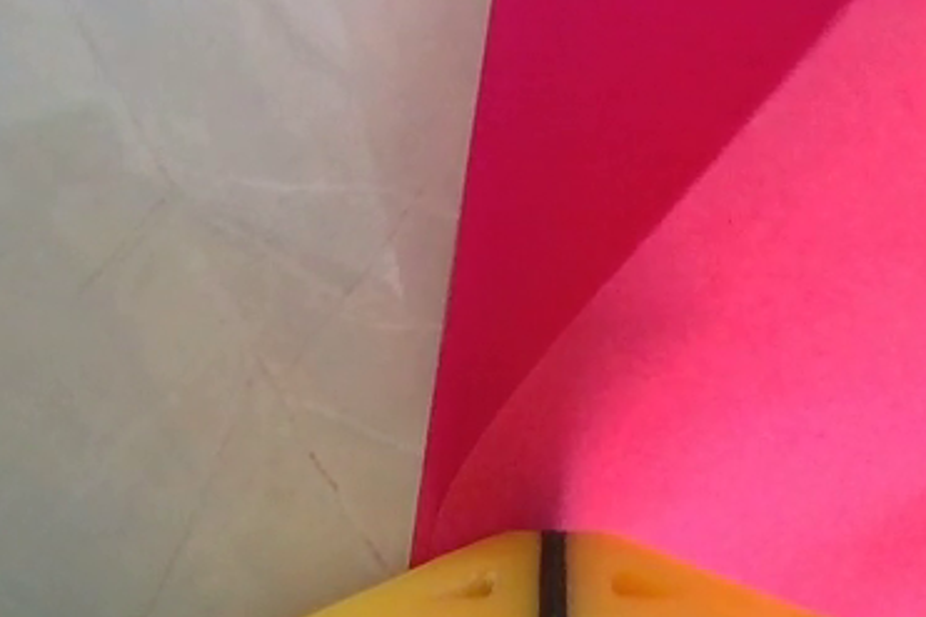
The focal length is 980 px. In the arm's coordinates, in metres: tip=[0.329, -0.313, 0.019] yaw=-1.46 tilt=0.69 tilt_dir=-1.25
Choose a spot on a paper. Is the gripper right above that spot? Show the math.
Paper: at (770, 286)
Where the gripper would land: (550, 583)
Gap right in the picture: about 0.025 m
Gap up in the picture: about 0.025 m
Picture right, in the arm's axes = (cos(yaw), sin(yaw)) = (cos(-1.46), sin(-1.46)) = (0.111, -0.994)
Picture up, in the arm's axes = (-sin(yaw), cos(yaw)) = (0.994, 0.111)
Move = gap right * picture right + gap up * picture up = 0.025 * (0.111, -0.994) + 0.025 * (0.994, 0.111) = (0.028, -0.022) m
New position = tip + move = (0.329, -0.313) + (0.028, -0.022) = (0.357, -0.335) m
Distance to move = sqrt(0.028^2 + (-0.022)^2) = 0.036 m
Lined up (within 0.02 m)? 0.036 >= 0.02, so no
